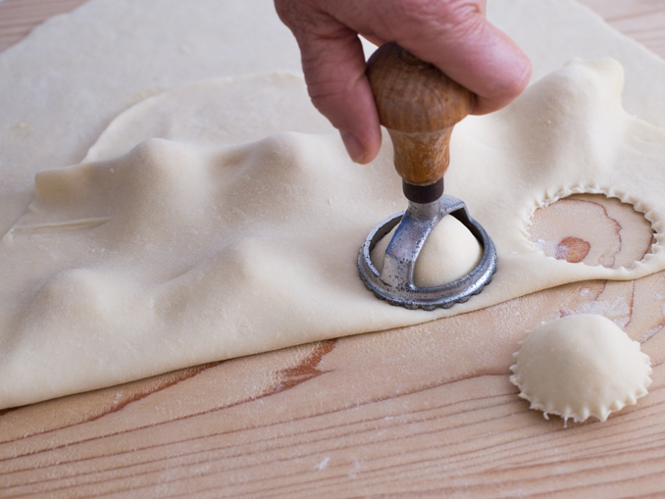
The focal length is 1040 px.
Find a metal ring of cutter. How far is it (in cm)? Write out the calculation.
Position in the image: (410, 250)
Endpoints: (359, 268), (494, 246)
Size in the image = √((494 − 359)² + (268 − 246)²) = 137 px
True size ≈ 6.2 cm
Depth = focal length × true size / size in the image = 1040 × 6.2 / 137 = 47.1 cm
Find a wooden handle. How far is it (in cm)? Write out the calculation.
Position in the image: (417, 111)
Endpoints: (395, 43), (437, 180)
Size in the image = √((437 − 395)² + (180 − 43)²) = 143 px
True size ≈ 5.7 cm
Depth = focal length × true size / size in the image = 1040 × 5.7 / 143 = 41.5 cm
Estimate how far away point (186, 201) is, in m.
0.518
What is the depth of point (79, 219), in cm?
53.2
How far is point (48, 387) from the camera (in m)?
0.443
